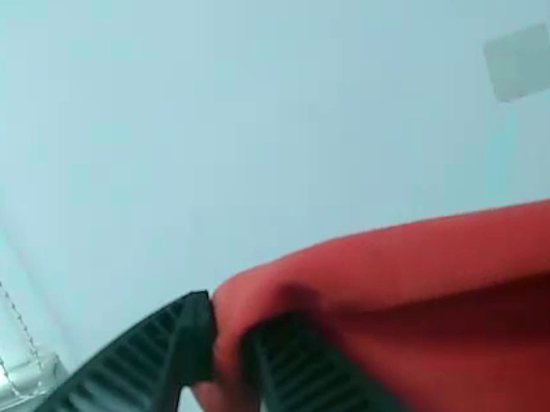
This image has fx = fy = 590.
Does the gap between the lens and the spot at (366, 40) exceed 100 centimetres?
No
How much is the distance from the spot at (25, 13) to the spot at (399, 91)?
37.9 centimetres
At what distance from the camera does the spot at (395, 112) appear?
59.6 centimetres
Give me the range from the camera to the spot at (501, 22).
58.1 centimetres
